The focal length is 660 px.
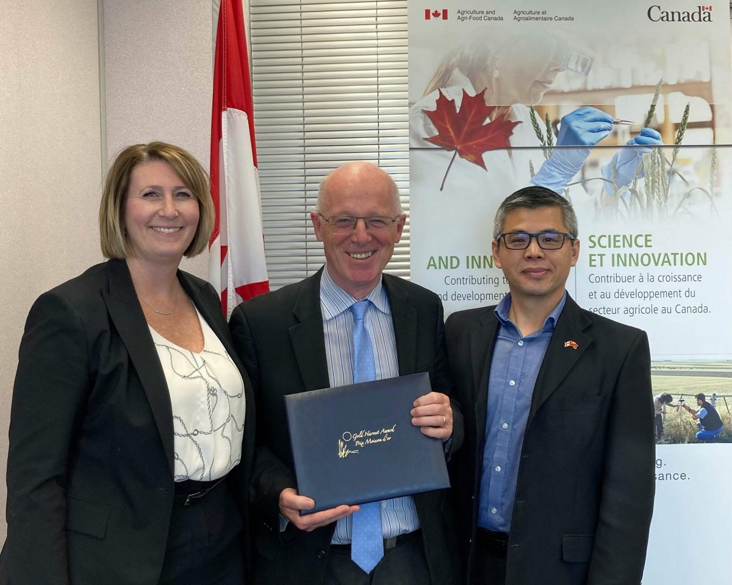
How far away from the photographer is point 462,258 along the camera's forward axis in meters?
2.94

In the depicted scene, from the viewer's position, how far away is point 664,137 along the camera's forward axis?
2857 mm

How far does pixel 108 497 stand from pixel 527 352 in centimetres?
138

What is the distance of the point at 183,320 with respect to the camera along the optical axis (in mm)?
2018

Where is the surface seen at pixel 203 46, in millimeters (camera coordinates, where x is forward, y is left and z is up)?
(3488, 862, 1309)

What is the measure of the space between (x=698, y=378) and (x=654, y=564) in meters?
0.83

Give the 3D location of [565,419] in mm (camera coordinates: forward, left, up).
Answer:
(2119, -642, -410)

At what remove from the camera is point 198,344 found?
78.0 inches

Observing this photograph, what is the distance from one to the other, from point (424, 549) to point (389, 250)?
0.96 m

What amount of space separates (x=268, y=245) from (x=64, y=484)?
94.5 inches

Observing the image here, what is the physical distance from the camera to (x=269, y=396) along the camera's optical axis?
2.12 m

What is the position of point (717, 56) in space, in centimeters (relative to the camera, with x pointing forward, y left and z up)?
(285, -153, 103)

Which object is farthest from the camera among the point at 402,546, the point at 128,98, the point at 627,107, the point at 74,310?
the point at 128,98

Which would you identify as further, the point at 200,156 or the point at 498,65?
the point at 200,156

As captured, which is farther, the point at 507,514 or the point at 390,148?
the point at 390,148

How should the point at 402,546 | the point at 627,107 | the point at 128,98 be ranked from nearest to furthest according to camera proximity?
the point at 402,546
the point at 627,107
the point at 128,98

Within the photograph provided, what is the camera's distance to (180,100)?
349cm

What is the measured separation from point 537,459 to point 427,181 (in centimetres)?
135

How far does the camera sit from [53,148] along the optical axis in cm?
283

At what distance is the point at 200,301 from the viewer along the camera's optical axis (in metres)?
2.09

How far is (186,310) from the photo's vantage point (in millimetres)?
2064

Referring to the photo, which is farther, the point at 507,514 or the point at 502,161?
the point at 502,161

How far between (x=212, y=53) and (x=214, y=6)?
0.80ft
